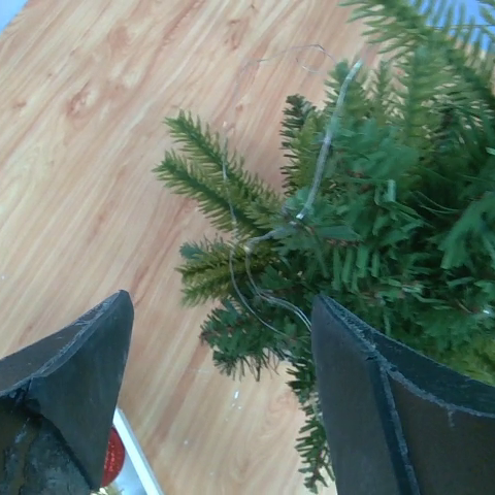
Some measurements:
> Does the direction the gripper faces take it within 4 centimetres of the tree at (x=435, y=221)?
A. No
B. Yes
A
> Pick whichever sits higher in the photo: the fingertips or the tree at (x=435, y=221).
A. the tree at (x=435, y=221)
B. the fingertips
A
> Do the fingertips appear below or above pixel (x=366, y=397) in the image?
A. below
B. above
B
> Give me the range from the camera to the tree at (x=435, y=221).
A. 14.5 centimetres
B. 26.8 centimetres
A
